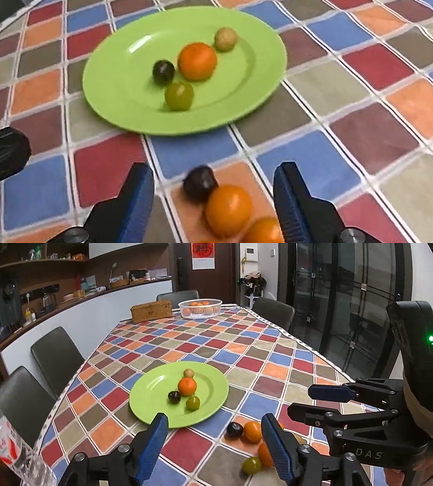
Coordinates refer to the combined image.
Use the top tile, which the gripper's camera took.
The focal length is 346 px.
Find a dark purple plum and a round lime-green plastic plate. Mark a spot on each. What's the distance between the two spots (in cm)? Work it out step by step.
Dark purple plum: pixel (199, 182), depth ≈ 24.4 cm
Round lime-green plastic plate: pixel (125, 84), depth ≈ 36.5 cm
Gap across the image ≈ 10.9 cm
Depth gap = 36.5 − 24.4 = 12.1 cm
Distance = √(gap across the image² + depth gap²) = √(10.9² + 12.1²) = 16.3 cm
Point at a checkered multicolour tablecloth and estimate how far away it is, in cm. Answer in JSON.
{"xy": [405, 84], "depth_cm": 33.2}
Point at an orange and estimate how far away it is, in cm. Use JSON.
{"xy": [198, 60], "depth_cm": 34.1}
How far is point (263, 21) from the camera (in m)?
0.41
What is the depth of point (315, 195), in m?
0.25
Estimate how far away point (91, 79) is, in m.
0.35
